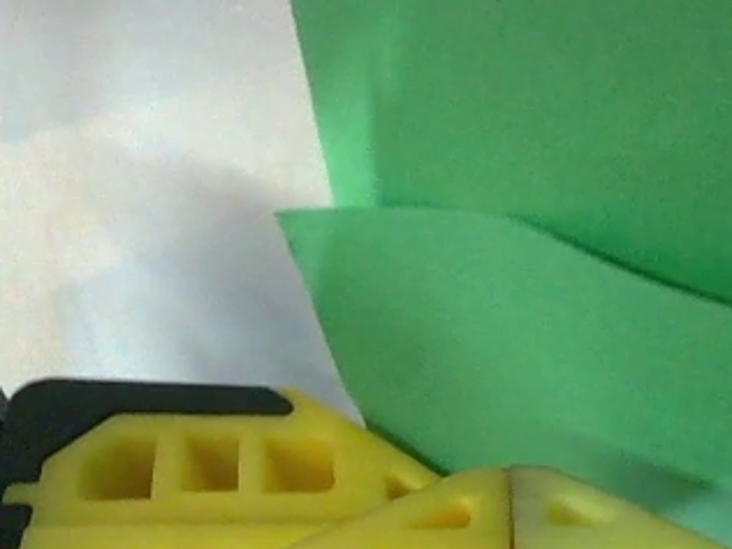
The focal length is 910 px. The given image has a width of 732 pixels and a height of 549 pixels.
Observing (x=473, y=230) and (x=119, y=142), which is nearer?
(x=473, y=230)

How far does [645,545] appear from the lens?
0.073m

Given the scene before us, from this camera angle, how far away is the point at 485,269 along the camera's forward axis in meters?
0.118

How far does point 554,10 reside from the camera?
3.61 inches

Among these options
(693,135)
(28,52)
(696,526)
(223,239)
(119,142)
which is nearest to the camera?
(693,135)

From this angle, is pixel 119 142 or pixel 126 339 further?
pixel 126 339

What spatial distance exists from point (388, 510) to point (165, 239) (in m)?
0.125

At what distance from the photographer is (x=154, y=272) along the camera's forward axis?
210mm

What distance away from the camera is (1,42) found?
0.765 feet

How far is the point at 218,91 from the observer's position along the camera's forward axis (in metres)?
0.155

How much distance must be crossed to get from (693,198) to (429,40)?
0.039m

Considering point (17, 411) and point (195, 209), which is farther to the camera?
point (195, 209)

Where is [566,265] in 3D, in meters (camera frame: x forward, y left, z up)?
(0.105, -0.024, 0.001)

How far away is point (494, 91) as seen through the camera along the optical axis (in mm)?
104

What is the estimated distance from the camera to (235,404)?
14.4 centimetres

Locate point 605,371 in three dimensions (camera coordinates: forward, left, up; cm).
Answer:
(10.7, -2.9, -1.2)

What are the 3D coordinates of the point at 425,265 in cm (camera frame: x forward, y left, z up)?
(12.8, -0.8, 0.1)

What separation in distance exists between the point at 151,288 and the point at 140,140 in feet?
0.131

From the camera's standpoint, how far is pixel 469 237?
0.118 meters

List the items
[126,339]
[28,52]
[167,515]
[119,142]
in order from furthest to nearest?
[126,339], [28,52], [119,142], [167,515]

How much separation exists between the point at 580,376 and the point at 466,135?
3.3 centimetres

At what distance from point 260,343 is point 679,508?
0.095 meters

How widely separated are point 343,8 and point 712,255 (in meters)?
0.060
